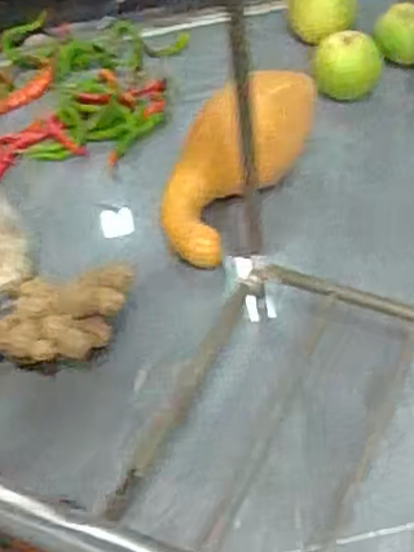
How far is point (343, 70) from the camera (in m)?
0.901
